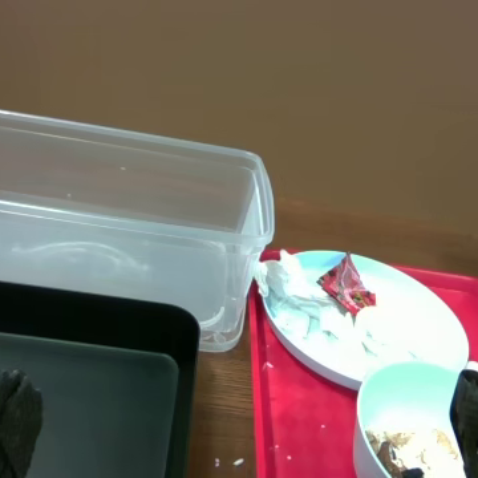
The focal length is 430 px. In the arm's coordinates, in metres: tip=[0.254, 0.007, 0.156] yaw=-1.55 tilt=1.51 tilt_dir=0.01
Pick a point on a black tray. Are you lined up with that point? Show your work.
Black tray: at (20, 359)
Going straight down, the gripper lands: below the picture
Offset right in the picture ≈ -0.126 m
Offset up in the picture ≈ 0.149 m
Picture right, in the arm's axes = (cos(yaw), sin(yaw)) = (cos(-1.55), sin(-1.55)) = (0.021, -1.000)
Picture up, in the arm's axes = (-sin(yaw), cos(yaw)) = (1.000, 0.021)
Move = offset right · picture right + offset up · picture up = -0.126 · (0.021, -1.000) + 0.149 · (1.000, 0.021) = (0.146, 0.129) m
Goal = tip + move = (0.254, 0.007) + (0.146, 0.129) = (0.400, 0.136) m
Length of the move = √(0.146² + 0.129²) = 0.195 m
Lined up (within 0.02 m)? 0.195 ≥ 0.02, so no
